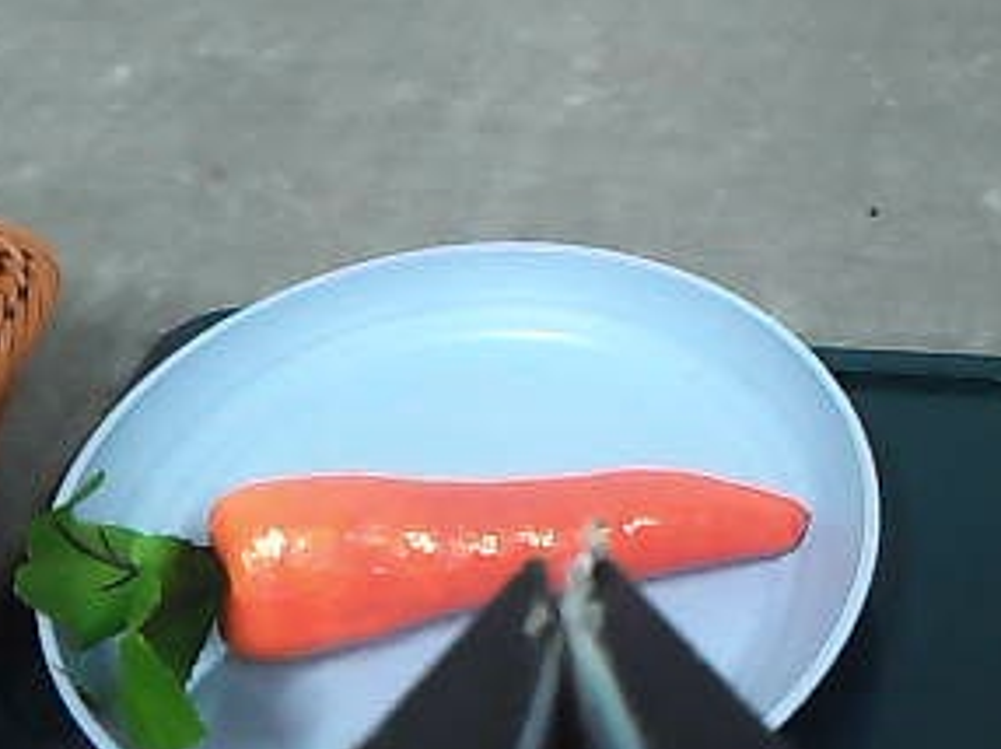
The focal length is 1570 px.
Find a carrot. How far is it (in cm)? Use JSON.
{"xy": [337, 561], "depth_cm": 35.0}
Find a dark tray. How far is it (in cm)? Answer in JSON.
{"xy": [967, 712], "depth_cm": 34.9}
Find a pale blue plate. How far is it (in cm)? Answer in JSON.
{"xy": [477, 355], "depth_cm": 44.2}
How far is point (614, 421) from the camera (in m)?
0.421
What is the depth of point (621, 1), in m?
0.619
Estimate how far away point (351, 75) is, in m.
0.594
